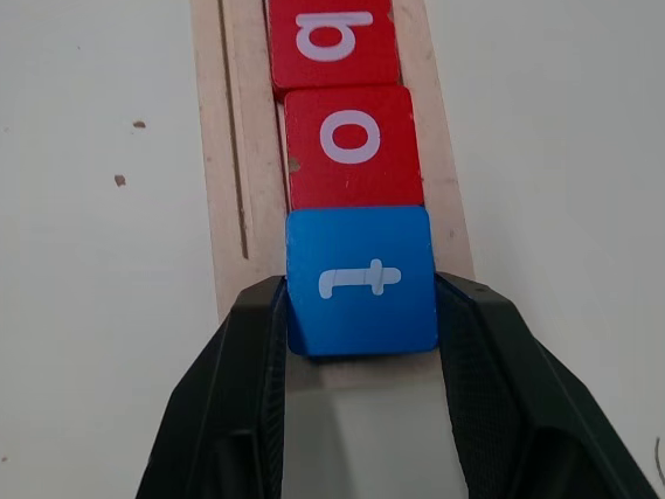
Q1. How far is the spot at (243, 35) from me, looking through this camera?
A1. 0.122 m

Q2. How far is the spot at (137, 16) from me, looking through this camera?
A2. 0.127 m

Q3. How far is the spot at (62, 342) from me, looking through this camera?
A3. 0.115 m

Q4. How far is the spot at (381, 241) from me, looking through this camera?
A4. 0.096 m

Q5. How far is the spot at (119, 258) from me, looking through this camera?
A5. 0.119 m

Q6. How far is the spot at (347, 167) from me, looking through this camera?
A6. 0.112 m

